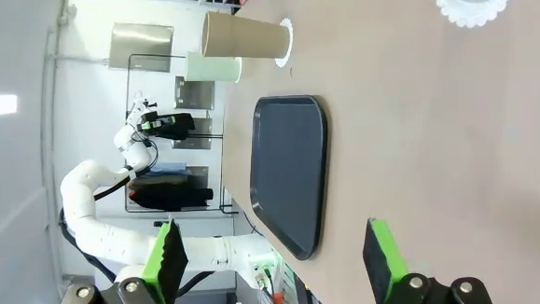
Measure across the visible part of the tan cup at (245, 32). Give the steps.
Real span ≈ 7.1 cm
Endpoints: (245, 57), (246, 19)
Apparent span = √((246 - 245)² + (57 - 19)²) = 38 px
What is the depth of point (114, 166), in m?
4.035
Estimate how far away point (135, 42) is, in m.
4.078
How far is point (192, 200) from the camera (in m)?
4.141
